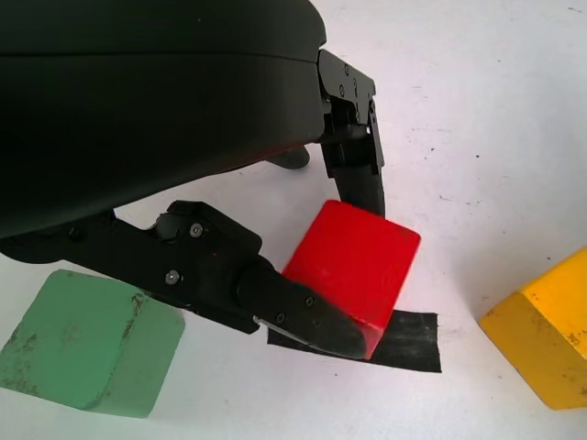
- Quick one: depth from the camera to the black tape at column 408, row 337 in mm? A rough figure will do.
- The black tape at column 408, row 337 appears at a camera distance of 195 mm.
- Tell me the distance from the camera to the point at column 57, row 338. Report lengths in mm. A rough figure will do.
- Along the camera's viewing axis, the point at column 57, row 338 is 145 mm out.
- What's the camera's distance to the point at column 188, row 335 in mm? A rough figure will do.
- The point at column 188, row 335 lies at roughly 195 mm from the camera.
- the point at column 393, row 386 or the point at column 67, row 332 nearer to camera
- Between the point at column 393, row 386 and the point at column 67, row 332, the lens is nearest to the point at column 67, row 332.
